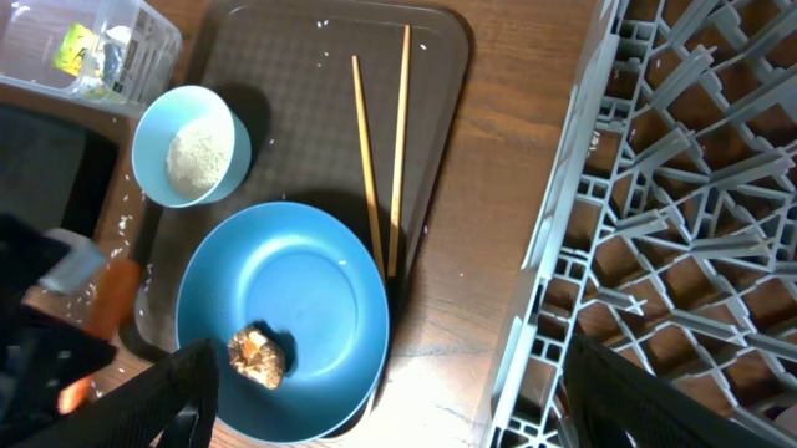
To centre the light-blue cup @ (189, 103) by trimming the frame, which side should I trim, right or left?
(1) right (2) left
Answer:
1
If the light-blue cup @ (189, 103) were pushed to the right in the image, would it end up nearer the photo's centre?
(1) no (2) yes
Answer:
2
